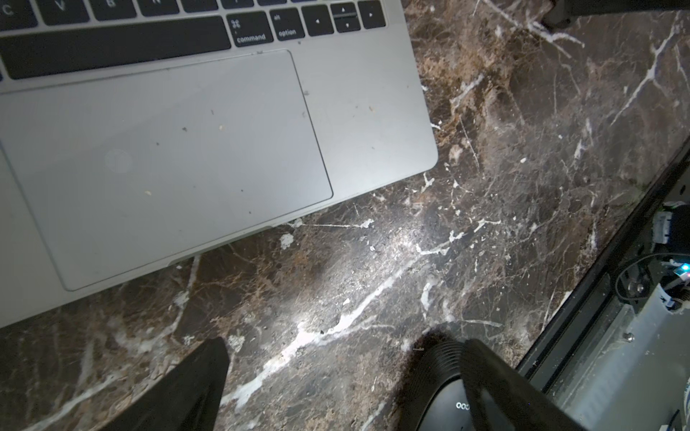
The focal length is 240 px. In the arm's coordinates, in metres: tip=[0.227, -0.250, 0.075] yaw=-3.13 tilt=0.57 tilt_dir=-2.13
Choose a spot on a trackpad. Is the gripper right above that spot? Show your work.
Trackpad: pixel (154, 162)
Where the gripper would land: (309, 298)
Gap right in the picture ≈ -0.081 m
Gap up in the picture ≈ 0.076 m
Picture right, in the arm's axes = (cos(yaw), sin(yaw)) = (cos(-3.13), sin(-3.13)) = (-1.000, -0.012)
Picture up, in the arm's axes = (-sin(yaw), cos(yaw)) = (0.012, -1.000)
Move = gap right × picture right + gap up × picture up = -0.081 × (-1.000, -0.012) + 0.076 × (0.012, -1.000) = (0.082, -0.075) m
Target = tip + move = (0.227, -0.250) + (0.082, -0.075) = (0.309, -0.325) m
Distance to move = √(0.082² + (-0.075)²) = 0.111 m
Lined up (within 0.02 m)? 0.111 ≥ 0.02, so no
